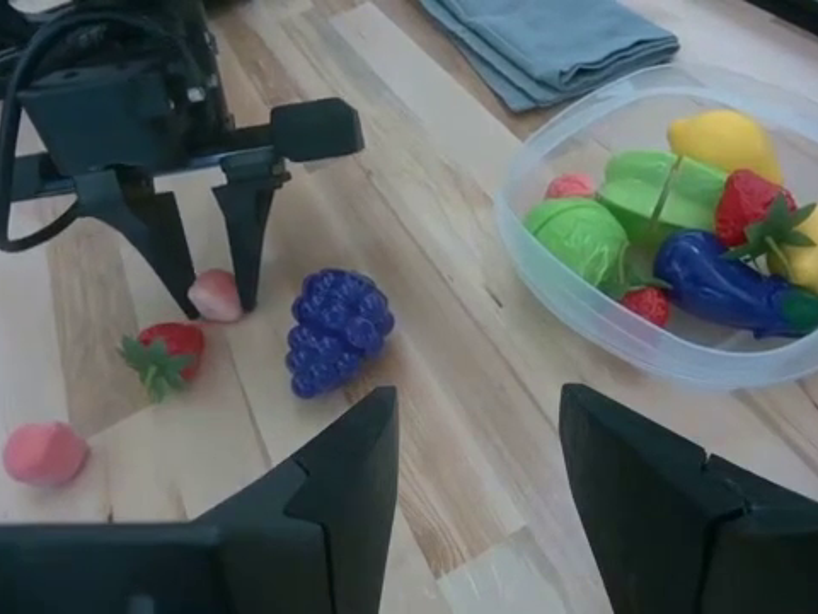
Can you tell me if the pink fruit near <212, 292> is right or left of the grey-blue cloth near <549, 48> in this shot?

left

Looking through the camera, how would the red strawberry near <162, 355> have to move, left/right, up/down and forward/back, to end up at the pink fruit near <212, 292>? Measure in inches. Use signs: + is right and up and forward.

[0.7, 1.3, 0.8]

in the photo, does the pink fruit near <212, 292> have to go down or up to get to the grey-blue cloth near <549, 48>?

up

